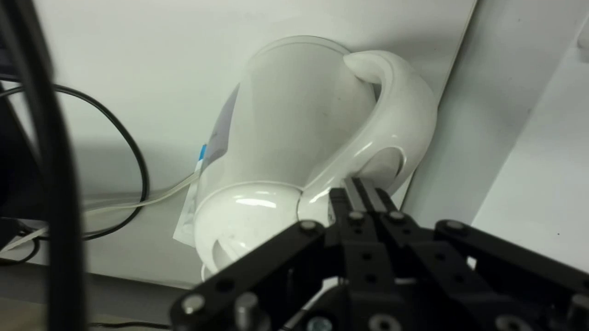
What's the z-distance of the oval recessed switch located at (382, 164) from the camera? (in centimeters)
16.9 cm
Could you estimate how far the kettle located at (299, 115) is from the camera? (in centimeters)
22.2 cm
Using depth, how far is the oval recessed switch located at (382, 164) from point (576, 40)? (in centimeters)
14.3 cm
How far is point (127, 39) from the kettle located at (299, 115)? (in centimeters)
26.7 cm
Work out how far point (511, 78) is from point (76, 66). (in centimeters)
45.1 cm
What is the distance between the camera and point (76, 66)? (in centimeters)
40.2 cm
